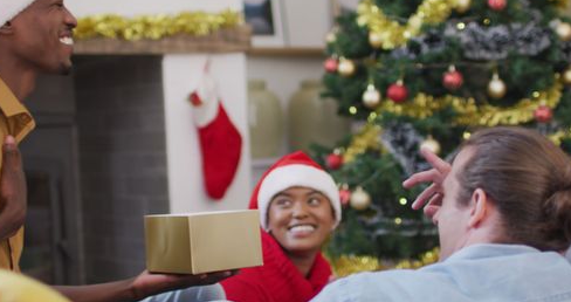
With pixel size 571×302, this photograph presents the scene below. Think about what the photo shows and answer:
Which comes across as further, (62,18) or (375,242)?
(375,242)

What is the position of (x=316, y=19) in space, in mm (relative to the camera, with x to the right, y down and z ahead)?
(165, -701, 4954)

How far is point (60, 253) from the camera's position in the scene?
4.18 metres

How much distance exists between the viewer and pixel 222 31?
3806 millimetres

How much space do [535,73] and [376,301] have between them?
277 centimetres

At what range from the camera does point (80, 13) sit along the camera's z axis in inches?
138

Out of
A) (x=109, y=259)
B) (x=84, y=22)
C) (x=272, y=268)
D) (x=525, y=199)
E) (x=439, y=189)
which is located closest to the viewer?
(x=525, y=199)

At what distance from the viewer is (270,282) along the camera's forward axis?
237 centimetres

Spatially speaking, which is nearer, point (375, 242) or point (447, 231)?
point (447, 231)

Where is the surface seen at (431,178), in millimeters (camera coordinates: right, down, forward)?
(252, 48, 1604)

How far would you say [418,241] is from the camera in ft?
12.3

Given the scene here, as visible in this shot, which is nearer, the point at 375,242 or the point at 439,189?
the point at 439,189

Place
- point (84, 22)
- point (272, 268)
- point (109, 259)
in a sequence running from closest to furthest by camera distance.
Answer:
point (272, 268) < point (84, 22) < point (109, 259)

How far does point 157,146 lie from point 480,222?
2681 millimetres

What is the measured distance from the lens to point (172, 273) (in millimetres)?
1690

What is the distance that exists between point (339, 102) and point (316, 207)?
1.57 metres

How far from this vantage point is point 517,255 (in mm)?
1195

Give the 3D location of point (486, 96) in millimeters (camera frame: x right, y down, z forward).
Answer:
(849, -230, 3913)

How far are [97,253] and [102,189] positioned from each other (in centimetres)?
30

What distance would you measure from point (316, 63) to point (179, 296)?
3.31m

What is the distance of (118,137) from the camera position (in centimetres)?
410

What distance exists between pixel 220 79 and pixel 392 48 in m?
0.72

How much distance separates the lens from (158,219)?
1707 millimetres
